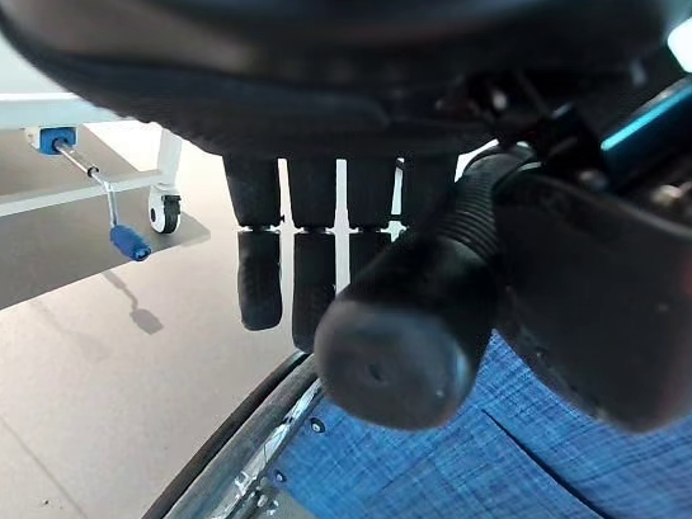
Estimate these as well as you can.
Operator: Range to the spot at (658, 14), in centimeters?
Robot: 4.6 centimeters
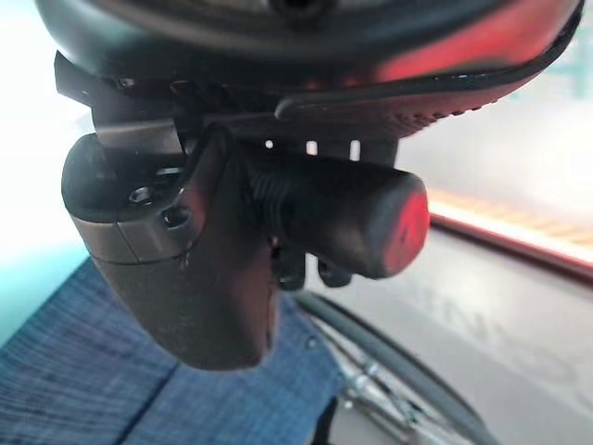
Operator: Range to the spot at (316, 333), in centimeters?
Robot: 28.8 centimeters
